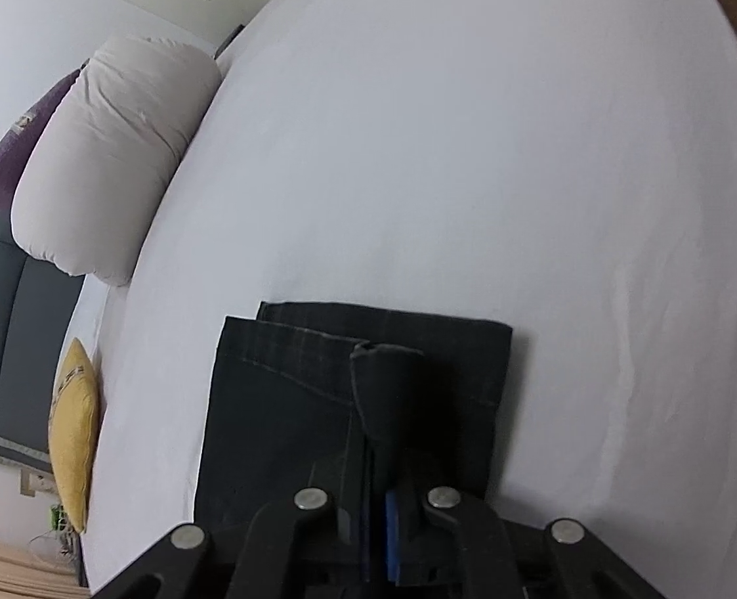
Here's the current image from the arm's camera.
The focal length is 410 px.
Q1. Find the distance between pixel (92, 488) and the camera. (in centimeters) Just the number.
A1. 73.5

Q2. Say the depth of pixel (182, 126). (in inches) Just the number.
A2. 32.0

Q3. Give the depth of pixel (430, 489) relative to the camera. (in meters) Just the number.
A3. 0.086

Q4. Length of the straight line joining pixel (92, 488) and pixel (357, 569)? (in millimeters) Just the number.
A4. 1032

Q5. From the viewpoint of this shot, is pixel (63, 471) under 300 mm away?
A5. No

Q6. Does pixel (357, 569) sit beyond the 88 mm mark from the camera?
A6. No

